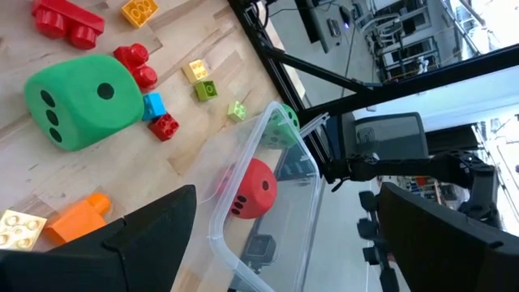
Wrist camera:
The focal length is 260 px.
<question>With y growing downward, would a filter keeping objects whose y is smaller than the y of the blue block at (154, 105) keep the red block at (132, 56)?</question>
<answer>yes</answer>
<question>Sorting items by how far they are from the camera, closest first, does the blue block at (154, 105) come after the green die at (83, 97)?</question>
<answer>yes</answer>
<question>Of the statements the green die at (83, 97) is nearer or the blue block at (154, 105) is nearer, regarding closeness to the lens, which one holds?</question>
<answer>the green die is nearer</answer>
